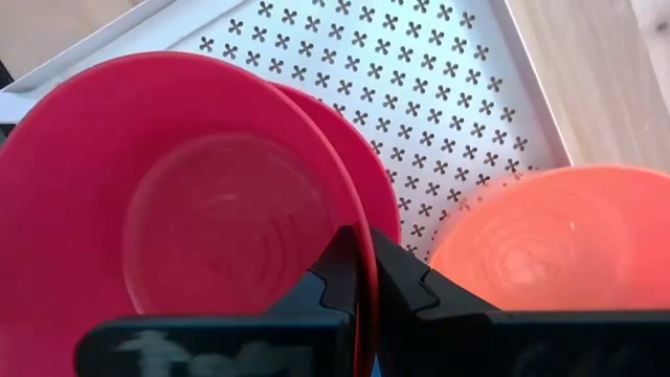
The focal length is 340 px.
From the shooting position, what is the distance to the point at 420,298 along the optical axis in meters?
0.064

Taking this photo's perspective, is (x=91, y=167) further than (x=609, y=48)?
No

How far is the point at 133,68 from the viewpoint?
99mm

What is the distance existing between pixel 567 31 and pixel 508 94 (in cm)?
3.9

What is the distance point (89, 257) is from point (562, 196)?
0.671ft

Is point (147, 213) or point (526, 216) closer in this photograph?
point (147, 213)

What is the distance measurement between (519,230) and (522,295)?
0.036m

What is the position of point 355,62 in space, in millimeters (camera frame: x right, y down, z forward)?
(10, -59, 161)

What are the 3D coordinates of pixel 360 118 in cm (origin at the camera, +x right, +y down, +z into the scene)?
(1.3, -3.3, 16.5)

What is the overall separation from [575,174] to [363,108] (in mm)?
102

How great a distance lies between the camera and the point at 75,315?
120 millimetres

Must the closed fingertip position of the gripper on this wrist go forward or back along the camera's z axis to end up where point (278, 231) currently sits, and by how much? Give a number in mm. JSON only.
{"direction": "forward", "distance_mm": 25}

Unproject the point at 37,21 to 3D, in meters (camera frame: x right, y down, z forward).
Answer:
(-0.140, -0.078, 0.160)

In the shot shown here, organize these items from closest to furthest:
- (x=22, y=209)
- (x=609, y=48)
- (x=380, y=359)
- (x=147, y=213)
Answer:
(x=380, y=359)
(x=22, y=209)
(x=147, y=213)
(x=609, y=48)

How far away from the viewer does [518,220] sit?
0.165m

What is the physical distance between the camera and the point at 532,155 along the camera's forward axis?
16.8 centimetres

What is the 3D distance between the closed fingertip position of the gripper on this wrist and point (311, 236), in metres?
0.031

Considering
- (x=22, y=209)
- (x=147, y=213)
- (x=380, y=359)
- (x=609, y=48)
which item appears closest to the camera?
(x=380, y=359)

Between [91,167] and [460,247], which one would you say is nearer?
[91,167]

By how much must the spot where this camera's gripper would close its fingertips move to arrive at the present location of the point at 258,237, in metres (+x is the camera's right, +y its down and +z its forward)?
(-0.041, 0.001, 0.026)

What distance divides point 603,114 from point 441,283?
0.511 feet

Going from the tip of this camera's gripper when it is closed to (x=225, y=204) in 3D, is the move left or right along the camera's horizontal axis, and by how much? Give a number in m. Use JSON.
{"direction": "left", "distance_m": 0.054}

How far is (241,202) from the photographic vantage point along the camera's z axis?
13.5 cm

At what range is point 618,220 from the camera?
6.40 inches

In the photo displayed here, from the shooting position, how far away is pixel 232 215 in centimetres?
13.6

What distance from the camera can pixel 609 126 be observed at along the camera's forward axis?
16.6 centimetres

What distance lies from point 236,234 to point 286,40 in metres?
0.092
